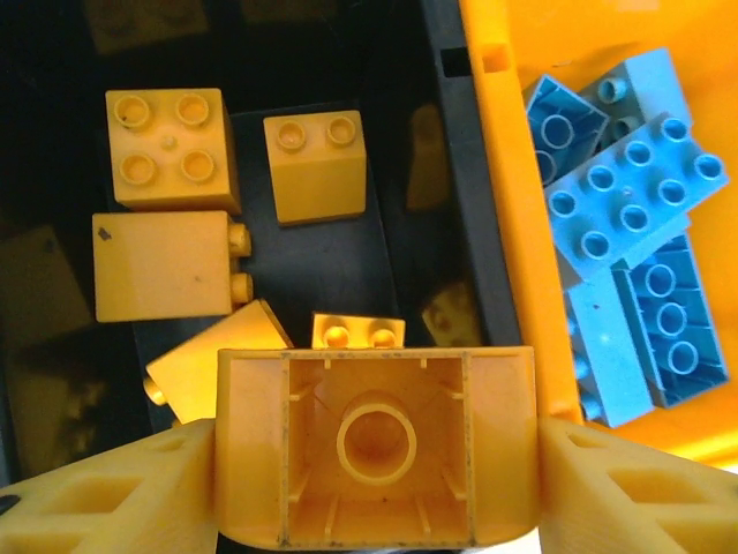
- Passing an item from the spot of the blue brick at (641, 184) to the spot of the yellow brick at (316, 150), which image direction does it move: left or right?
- left
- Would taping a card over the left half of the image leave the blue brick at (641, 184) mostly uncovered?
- yes
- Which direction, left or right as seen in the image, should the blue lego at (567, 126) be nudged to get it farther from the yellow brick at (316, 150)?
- right
